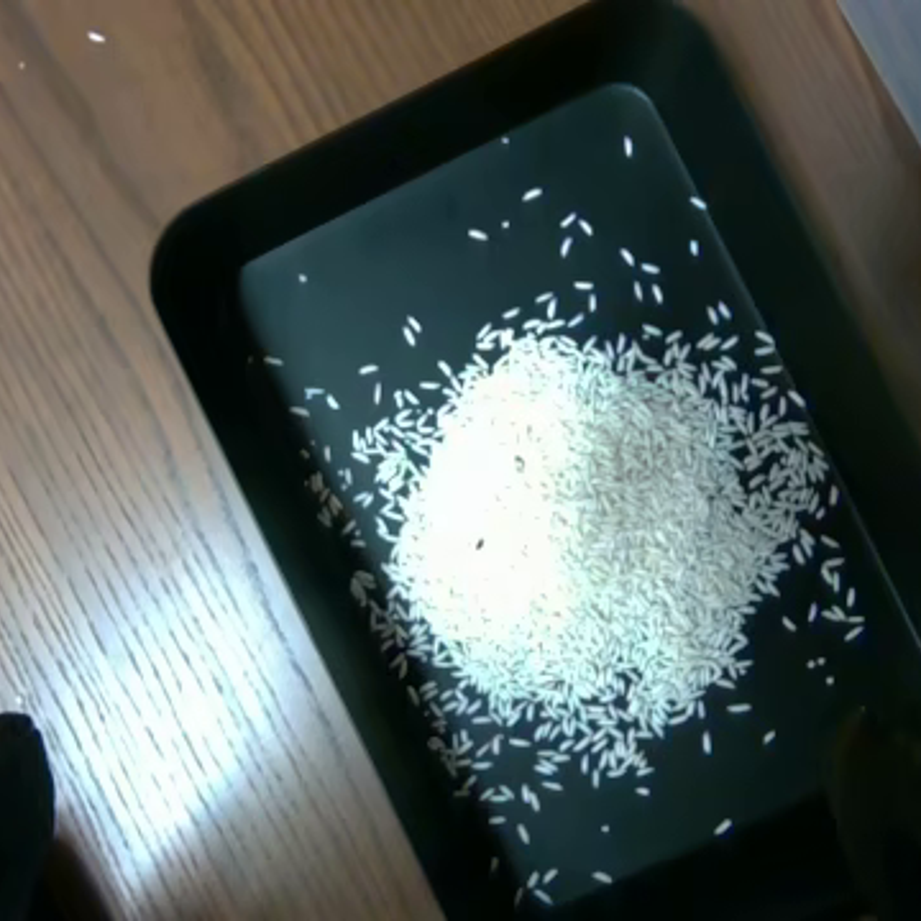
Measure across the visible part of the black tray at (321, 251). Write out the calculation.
Physical size: about 19.7 cm
Opposite edges: (323, 651), (877, 376)
Size in pixels = sqrt((877 - 323)^2 + (651 - 376)^2) = 618 px
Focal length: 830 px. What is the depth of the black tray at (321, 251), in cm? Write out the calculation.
Distance from the camera = focal length * physical size / size in pixels = 830 * 19.7 / 618 = 26.5 cm
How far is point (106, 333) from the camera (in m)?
0.29
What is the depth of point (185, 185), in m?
0.29
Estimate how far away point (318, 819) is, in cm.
29.0
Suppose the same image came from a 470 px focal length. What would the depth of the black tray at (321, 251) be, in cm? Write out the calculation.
Distance from the camera = focal length * physical size / size in pixels = 470 * 19.7 / 618 = 15.0 cm
